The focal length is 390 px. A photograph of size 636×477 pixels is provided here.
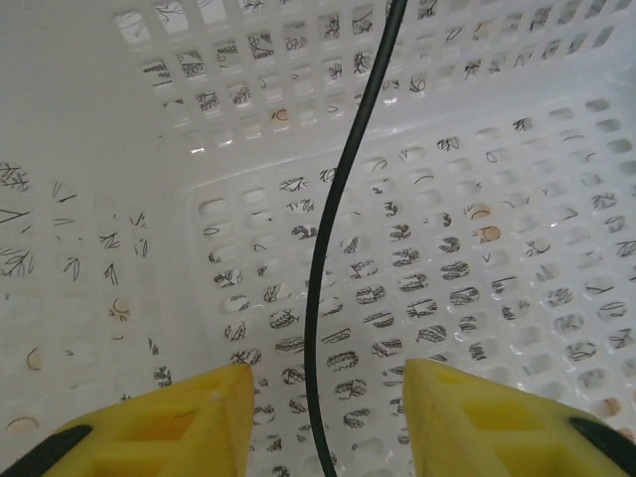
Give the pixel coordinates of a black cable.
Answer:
(320, 248)

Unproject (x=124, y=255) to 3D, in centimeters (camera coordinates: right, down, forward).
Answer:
(-6.2, 0.5, 12.1)

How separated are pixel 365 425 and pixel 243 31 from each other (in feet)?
0.420

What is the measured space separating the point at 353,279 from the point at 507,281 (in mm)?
55

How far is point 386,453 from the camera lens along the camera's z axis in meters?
0.123

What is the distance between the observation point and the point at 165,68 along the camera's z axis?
11.5 cm

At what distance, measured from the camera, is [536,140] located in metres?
0.149

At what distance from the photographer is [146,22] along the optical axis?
102 mm

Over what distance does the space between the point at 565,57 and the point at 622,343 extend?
107 millimetres

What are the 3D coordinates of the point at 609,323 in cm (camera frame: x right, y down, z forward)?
(10.0, 2.9, 13.3)

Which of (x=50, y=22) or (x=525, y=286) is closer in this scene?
(x=50, y=22)

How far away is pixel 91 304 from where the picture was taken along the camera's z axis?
10.5 centimetres

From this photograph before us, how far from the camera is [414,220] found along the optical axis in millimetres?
142

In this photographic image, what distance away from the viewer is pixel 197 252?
139 mm

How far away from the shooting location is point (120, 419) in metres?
0.067

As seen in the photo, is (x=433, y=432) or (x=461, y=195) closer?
(x=433, y=432)

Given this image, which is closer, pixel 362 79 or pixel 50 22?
pixel 50 22

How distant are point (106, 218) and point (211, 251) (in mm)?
36
